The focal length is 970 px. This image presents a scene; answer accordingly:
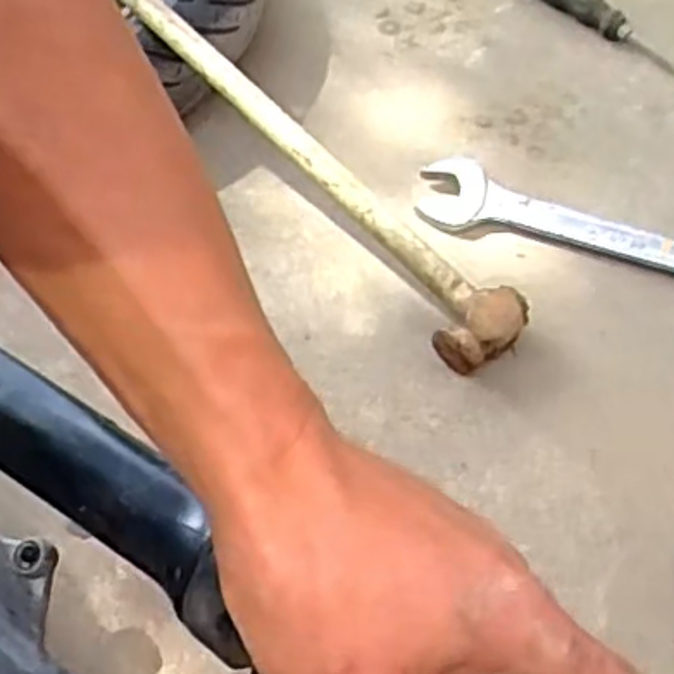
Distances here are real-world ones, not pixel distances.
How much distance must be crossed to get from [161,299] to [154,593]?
12.55 inches

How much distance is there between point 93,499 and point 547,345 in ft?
1.132

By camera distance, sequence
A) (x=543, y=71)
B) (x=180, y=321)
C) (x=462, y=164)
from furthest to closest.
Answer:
(x=543, y=71), (x=462, y=164), (x=180, y=321)

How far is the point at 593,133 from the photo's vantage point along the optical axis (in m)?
0.727

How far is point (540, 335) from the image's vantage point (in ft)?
1.995

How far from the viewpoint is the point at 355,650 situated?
0.840 feet

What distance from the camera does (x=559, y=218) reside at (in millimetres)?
660

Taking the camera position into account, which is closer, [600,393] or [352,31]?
[600,393]

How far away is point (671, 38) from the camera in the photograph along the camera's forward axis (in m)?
0.774

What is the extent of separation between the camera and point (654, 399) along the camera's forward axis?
0.573 metres

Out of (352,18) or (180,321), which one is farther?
(352,18)

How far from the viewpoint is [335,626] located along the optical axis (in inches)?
10.10

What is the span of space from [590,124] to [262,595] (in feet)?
1.868

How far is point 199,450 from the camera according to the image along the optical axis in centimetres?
25.9

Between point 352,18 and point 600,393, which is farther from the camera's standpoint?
point 352,18

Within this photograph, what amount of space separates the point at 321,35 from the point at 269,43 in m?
0.044

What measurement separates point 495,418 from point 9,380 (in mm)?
302

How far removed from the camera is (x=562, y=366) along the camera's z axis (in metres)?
0.592

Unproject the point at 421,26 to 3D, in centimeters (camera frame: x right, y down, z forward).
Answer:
(7.2, -26.4, 81.6)

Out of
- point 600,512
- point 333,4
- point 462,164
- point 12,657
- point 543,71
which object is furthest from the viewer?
point 333,4

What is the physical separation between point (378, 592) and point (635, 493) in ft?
1.059

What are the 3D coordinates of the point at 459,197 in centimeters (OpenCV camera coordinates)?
(8.7, -9.9, 68.0)

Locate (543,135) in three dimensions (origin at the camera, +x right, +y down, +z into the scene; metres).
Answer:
(0.158, -0.154, 0.730)
